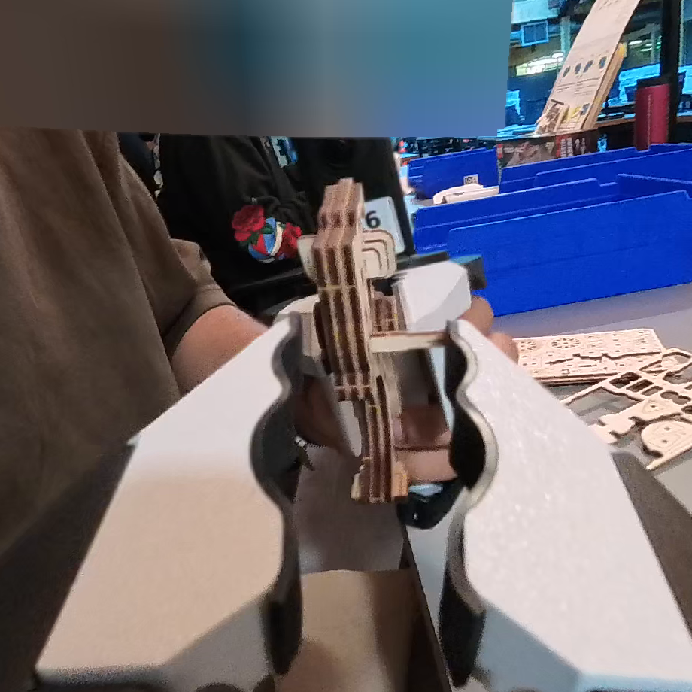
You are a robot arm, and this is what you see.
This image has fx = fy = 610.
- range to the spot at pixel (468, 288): 213 millimeters
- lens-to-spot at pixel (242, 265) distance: 1219 millimeters
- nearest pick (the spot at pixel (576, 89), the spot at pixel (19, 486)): The spot at pixel (19, 486)
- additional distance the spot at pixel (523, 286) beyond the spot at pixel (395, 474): 466 millimeters
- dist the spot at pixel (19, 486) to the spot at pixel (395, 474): 143 millimeters
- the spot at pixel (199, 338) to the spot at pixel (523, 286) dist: 364 millimeters
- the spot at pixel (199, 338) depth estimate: 429 millimeters
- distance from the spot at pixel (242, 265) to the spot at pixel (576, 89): 850 millimeters
